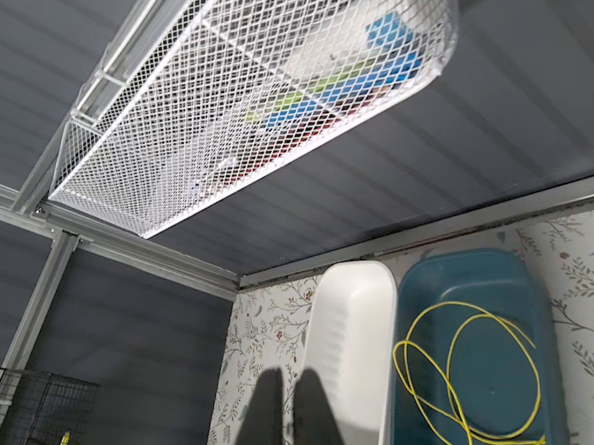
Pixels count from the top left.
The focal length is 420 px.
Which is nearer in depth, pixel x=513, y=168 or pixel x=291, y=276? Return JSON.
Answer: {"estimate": "pixel x=513, y=168"}
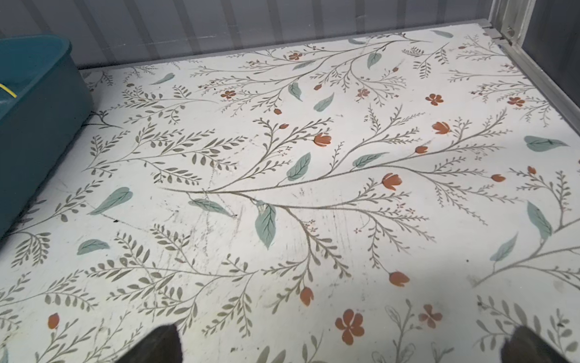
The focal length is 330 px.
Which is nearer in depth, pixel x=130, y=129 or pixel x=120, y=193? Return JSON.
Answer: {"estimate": "pixel x=120, y=193"}
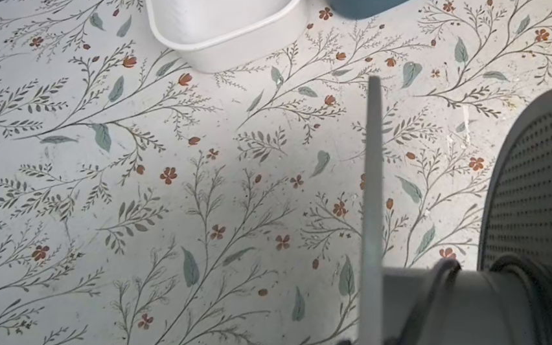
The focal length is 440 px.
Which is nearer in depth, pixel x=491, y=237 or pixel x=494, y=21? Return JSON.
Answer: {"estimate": "pixel x=491, y=237"}
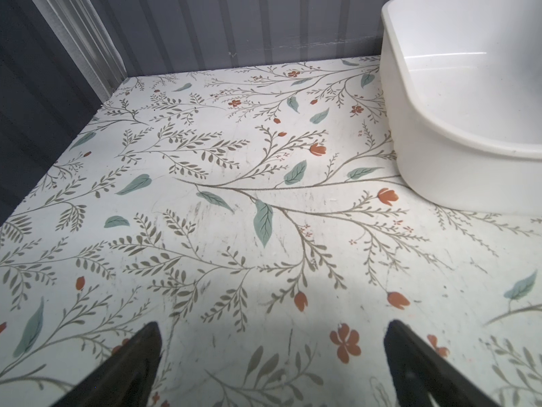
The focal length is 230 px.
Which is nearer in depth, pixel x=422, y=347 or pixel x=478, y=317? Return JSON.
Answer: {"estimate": "pixel x=422, y=347"}
